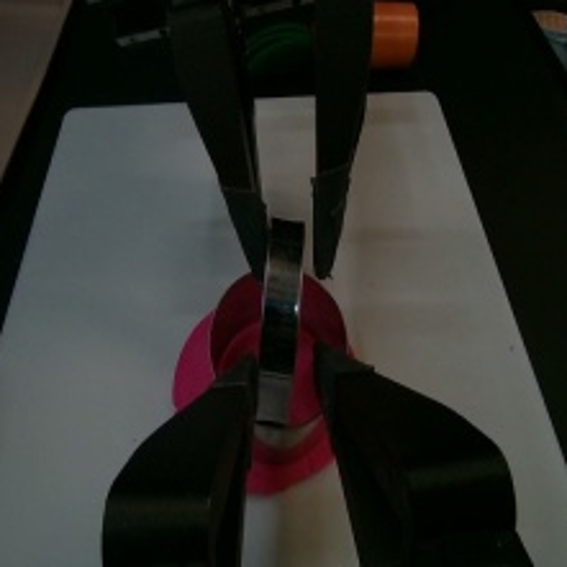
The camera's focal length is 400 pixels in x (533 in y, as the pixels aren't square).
<question>How far is pixel (398, 250) from where the picture was taken? In m, please. Tell me briefly.</question>
<answer>0.245 m.</answer>
<question>Would you say pixel (78, 245) is behind pixel (93, 463), depth-wise, from the camera's view? Return a boolean.</question>
<answer>True</answer>
<question>How far from the camera would you say pixel (42, 37) is? In m, please. Tell me briefly.</question>
<answer>It's about 0.353 m away.</answer>
<question>What is the distance between the camera and pixel (252, 496)? In m, please. Tell me briefly.</question>
<answer>It's roughly 0.176 m from the lens.</answer>
<question>Length of the straight line joining pixel (534, 111) and pixel (42, 37)? In m, please. Tell me briefly.</question>
<answer>0.412 m</answer>
<question>What is the distance between the camera and pixel (168, 60)? In m, please. Tell me briefly.</question>
<answer>Pixel (168, 60) sits about 0.338 m away.</answer>
<question>Pixel (534, 111): more than 0.1 m from the lens or not? Return a boolean.</question>
<answer>True</answer>
